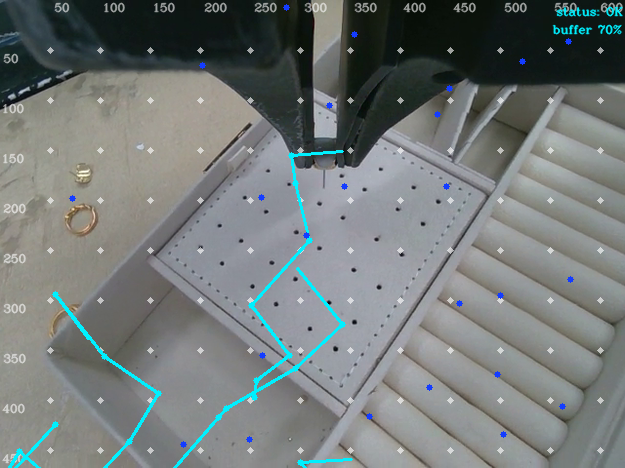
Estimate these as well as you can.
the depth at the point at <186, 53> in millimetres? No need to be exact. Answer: 31
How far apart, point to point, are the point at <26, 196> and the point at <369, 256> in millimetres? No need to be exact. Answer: 251
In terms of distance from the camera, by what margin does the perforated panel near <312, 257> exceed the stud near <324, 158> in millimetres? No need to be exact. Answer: 39
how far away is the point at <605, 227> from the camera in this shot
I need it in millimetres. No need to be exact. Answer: 170
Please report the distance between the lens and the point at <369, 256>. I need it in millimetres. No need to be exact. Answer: 167
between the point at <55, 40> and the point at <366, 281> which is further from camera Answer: point at <366, 281>
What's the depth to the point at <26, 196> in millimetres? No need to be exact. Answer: 283
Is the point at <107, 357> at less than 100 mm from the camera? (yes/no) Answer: no
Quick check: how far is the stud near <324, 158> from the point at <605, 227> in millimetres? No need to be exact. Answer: 123
